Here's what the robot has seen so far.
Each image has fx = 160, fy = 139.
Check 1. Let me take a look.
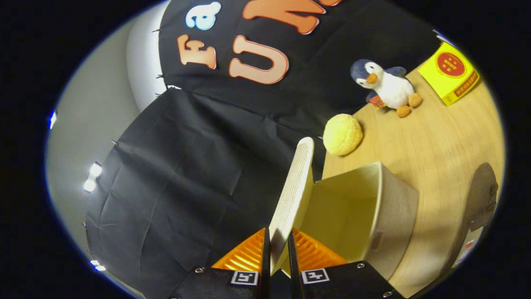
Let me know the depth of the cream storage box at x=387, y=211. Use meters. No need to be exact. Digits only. 0.15
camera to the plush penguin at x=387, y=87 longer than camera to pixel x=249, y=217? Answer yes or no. no
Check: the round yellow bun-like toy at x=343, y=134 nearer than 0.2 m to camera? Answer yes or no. no
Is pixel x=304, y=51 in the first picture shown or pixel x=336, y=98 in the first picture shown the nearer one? pixel x=304, y=51 in the first picture shown
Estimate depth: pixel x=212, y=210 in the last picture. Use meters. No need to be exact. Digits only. 0.73
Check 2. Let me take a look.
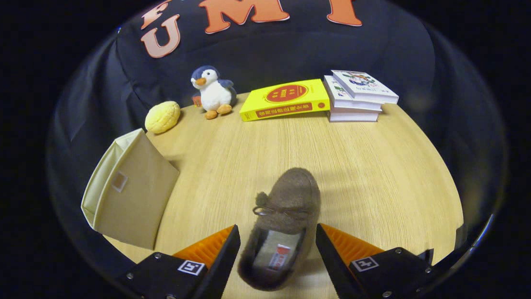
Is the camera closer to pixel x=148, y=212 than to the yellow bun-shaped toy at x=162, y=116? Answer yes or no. yes
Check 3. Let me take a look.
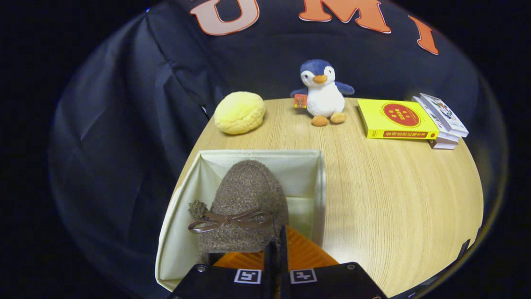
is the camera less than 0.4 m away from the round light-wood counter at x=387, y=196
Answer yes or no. yes
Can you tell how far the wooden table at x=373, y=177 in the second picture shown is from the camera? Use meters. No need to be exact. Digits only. 0.25
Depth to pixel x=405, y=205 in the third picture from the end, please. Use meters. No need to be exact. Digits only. 0.17
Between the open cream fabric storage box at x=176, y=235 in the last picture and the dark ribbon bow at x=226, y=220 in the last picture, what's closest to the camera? dark ribbon bow
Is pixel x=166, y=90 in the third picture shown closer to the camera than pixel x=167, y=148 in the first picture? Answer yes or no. yes
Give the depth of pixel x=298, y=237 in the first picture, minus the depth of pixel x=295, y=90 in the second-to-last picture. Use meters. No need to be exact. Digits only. -0.35
